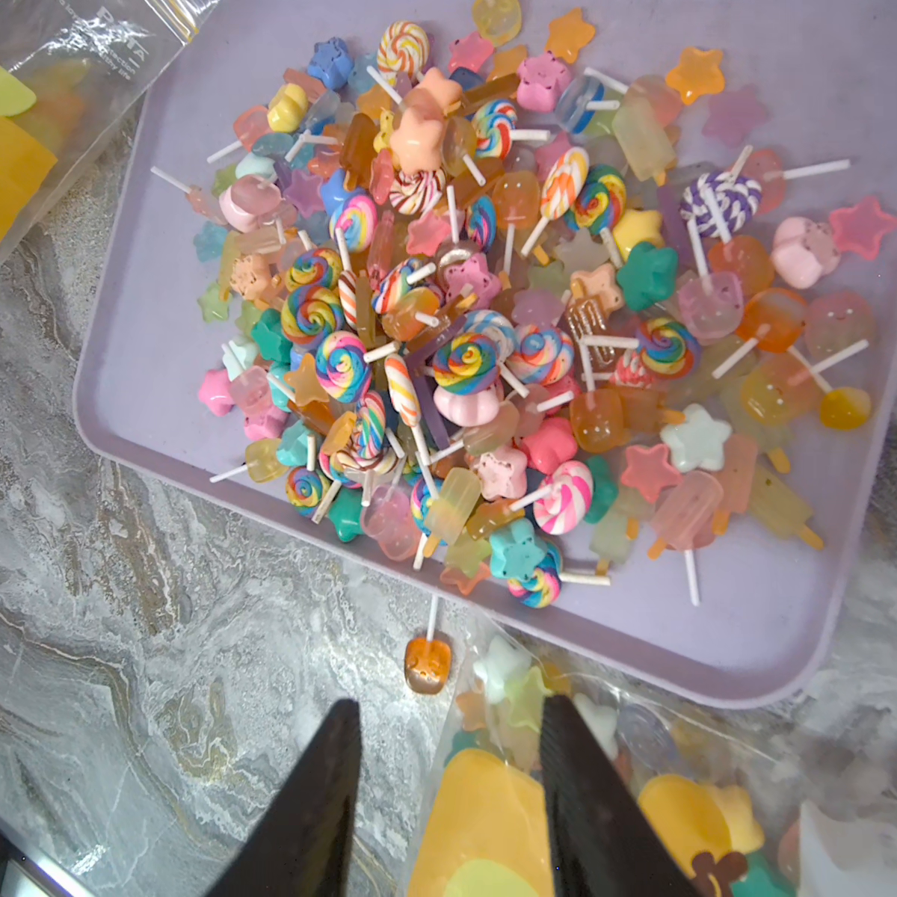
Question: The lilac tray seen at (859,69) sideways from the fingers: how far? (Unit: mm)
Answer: right by 153 millimetres

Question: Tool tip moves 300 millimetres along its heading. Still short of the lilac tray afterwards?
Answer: no

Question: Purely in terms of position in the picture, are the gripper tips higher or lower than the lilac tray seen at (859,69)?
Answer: lower

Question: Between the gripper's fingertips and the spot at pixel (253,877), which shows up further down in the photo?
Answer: the spot at pixel (253,877)

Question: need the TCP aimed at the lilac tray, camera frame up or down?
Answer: up

